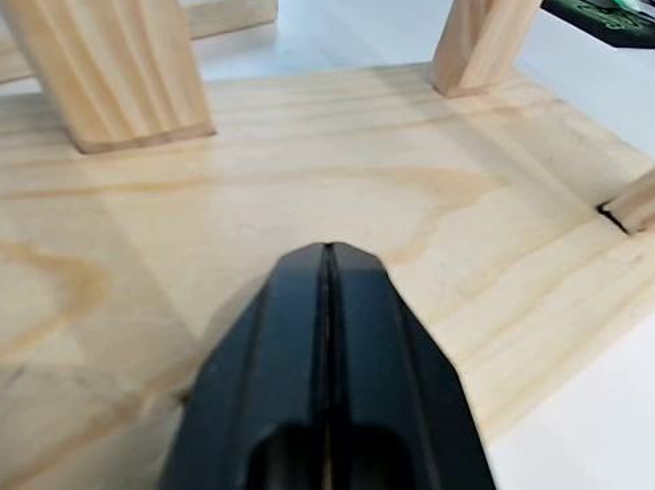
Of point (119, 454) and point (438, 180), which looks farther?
point (438, 180)

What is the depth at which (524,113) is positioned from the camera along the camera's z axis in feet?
0.612

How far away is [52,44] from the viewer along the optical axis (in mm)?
99

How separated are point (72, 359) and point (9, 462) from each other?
19 mm

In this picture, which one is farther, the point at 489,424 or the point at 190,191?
the point at 190,191

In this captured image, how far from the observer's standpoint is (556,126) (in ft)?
0.607

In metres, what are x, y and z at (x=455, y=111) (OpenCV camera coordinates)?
(0.056, -0.058, 0.177)

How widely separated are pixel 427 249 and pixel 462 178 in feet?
0.136

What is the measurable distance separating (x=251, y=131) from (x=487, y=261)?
0.087 meters

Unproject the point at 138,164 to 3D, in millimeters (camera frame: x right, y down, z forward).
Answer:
(-55, -23, 116)

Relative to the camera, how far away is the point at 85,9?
0.098m

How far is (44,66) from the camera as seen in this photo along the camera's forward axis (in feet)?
0.331

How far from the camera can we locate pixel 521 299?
0.111m

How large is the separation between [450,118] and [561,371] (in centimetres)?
11.2

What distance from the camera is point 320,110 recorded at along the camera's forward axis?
6.15 inches

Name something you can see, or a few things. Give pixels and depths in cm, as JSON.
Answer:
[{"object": "seat board", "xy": [153, 211], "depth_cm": 10.6}]

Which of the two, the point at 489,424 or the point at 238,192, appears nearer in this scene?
the point at 489,424

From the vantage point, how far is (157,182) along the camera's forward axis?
0.113 metres
